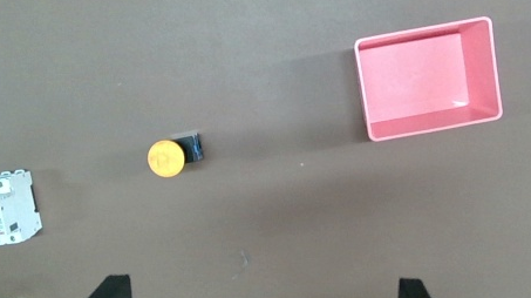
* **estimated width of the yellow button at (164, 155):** 3.8 cm.
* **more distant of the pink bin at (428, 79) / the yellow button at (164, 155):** The pink bin.
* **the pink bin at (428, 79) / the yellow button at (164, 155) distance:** 31.2 cm.
